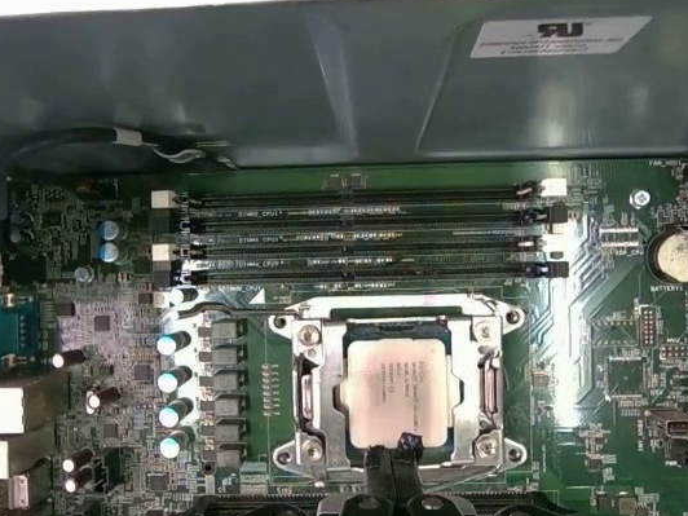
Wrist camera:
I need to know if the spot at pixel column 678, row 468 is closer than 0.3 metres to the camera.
Yep
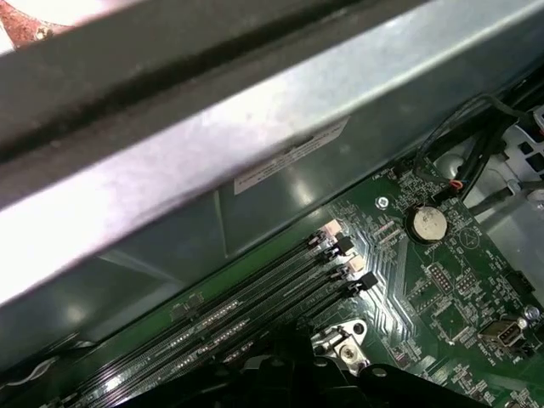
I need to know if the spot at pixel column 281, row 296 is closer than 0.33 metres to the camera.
Yep
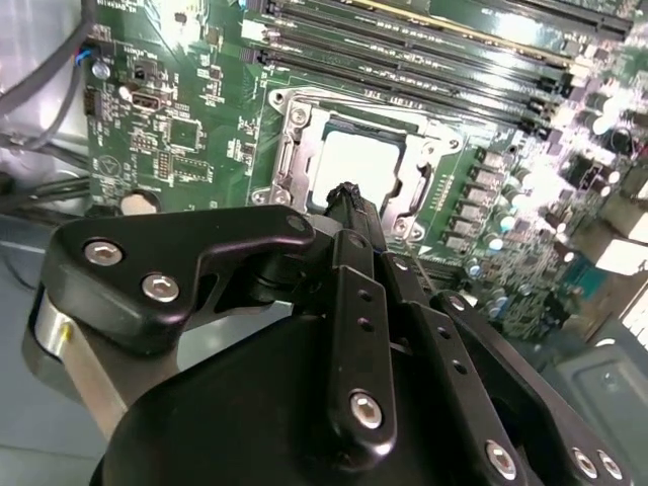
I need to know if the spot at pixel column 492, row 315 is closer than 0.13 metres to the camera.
Nope
